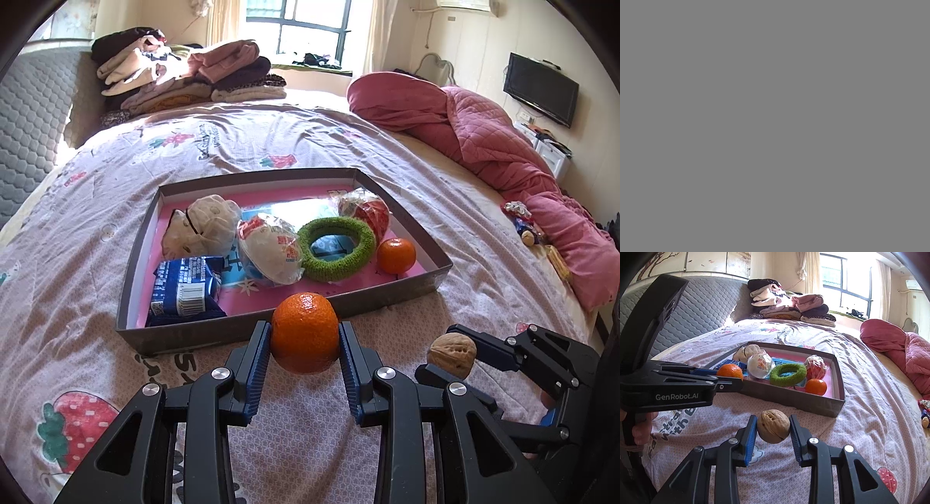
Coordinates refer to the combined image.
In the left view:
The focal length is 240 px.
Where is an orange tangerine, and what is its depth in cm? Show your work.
Position in the image: (304, 332)
Edge pixels: (271, 333), (339, 333)
Size in the image = 339 - 271 = 68 px
Actual size ~ 3.1 cm
Depth = focal length * actual size / size in the image = 240 * 3.1 / 68 = 10.9 cm
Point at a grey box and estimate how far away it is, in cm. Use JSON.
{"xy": [186, 340], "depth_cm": 15.2}
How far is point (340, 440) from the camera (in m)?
0.12
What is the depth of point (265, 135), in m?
0.50
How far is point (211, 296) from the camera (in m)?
0.17
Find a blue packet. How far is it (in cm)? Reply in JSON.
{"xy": [187, 289], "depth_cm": 16.4}
